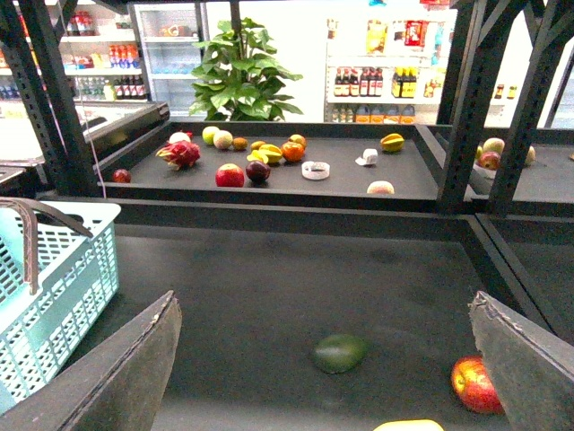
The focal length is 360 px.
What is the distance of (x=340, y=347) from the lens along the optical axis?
0.573 meters

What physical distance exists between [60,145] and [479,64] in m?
1.043

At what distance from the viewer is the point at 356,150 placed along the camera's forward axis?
1499mm

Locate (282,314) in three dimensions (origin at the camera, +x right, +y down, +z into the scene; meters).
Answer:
(-0.008, 0.185, 0.697)

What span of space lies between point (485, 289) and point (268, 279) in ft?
1.509

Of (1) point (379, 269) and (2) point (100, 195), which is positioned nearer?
(1) point (379, 269)

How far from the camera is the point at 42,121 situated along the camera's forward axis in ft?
2.952

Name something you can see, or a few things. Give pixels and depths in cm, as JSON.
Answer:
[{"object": "red apple", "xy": [475, 385], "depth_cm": 50.8}]

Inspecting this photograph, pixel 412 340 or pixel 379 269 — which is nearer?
pixel 412 340

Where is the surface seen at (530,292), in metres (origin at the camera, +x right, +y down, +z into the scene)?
(0.456, 0.136, 0.663)

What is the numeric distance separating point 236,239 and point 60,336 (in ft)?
1.506

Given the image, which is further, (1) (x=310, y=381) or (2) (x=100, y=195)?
(2) (x=100, y=195)

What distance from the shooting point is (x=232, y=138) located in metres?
1.647

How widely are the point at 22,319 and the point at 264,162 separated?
0.957 m

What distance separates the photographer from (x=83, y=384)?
64 millimetres

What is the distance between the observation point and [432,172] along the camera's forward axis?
1265 millimetres

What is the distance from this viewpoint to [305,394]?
550 millimetres

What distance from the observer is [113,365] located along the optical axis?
0.068m
